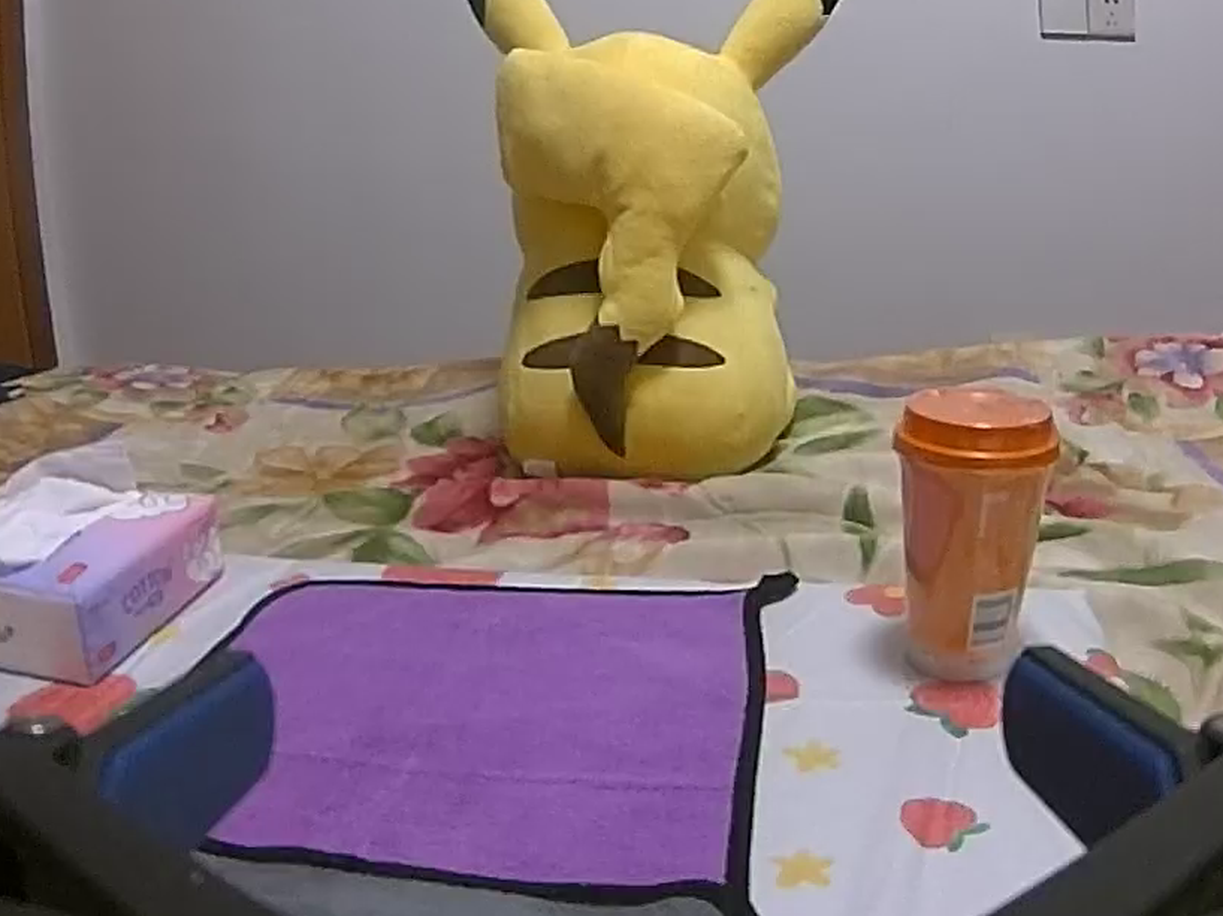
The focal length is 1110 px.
Need depth of the tissue box from the camera.
(A) 737 mm (B) 516 mm (C) 1508 mm (D) 1055 mm
=> B
How long is the orange cup please?
(A) 18 mm (B) 73 mm (C) 37 mm (D) 144 mm
=> D
Depth of the yellow plush toy from the viewer?
(A) 798 mm (B) 423 mm (C) 225 mm
=> A
